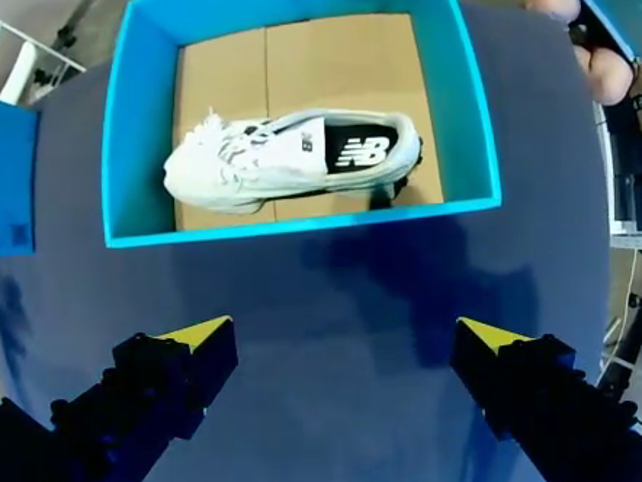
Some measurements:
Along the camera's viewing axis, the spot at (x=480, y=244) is 361 millimeters out.
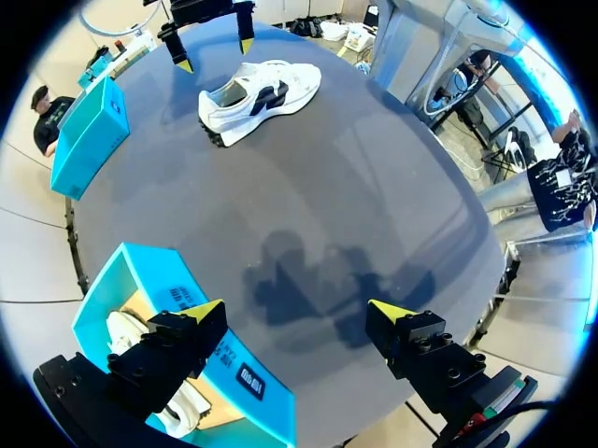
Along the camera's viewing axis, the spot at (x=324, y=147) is 365 millimeters out.
